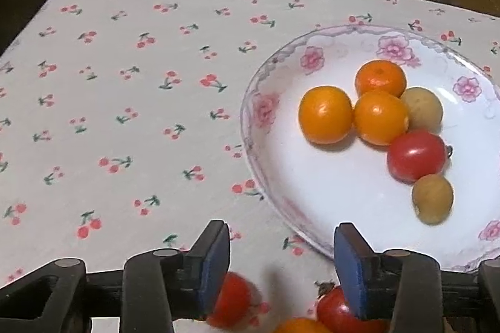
breadth of the orange at 324,106	3 cm
dist the white floral plate at 317,188 to the orange at 324,106	5 cm
